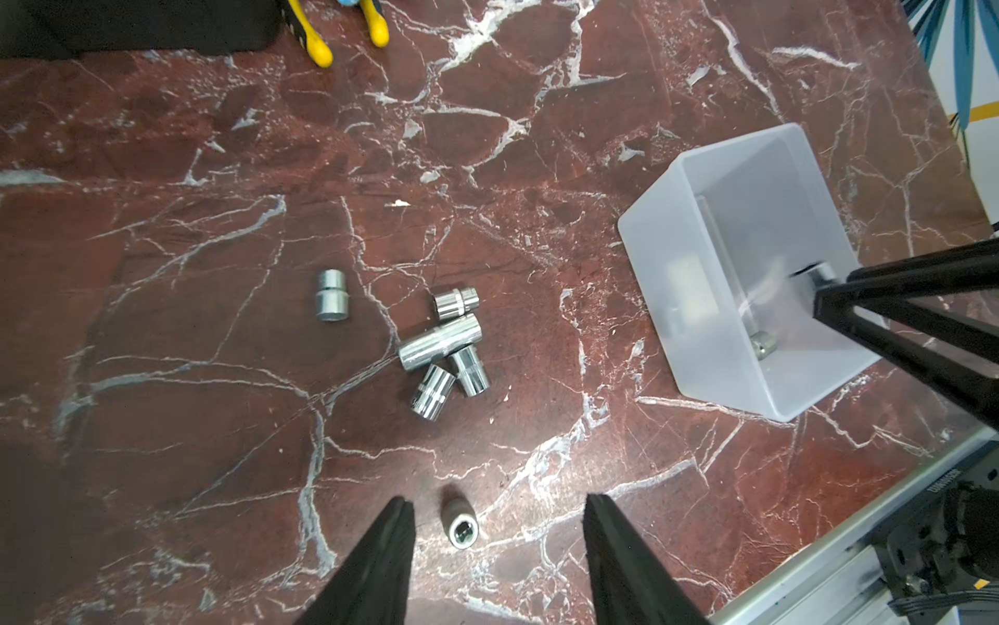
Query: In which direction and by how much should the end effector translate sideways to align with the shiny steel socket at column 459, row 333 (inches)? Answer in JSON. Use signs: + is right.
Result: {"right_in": -0.8}
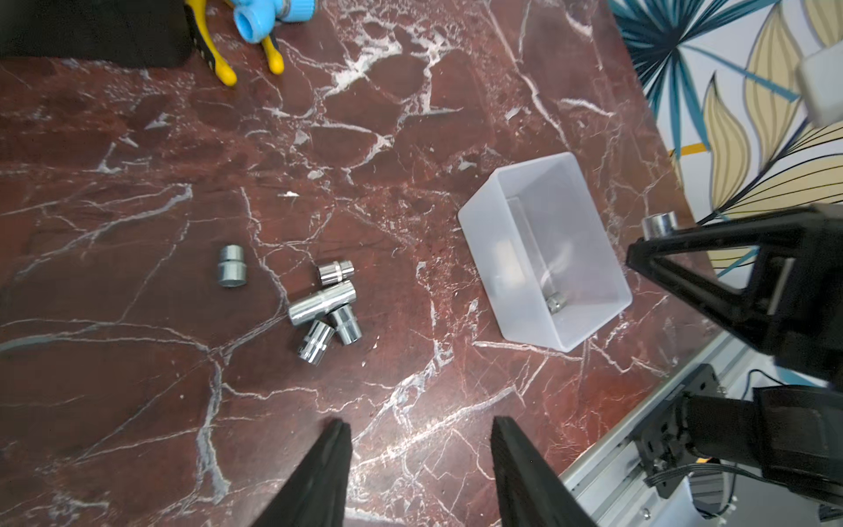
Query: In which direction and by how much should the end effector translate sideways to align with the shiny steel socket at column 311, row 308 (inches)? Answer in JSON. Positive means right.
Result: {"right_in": -3.0}
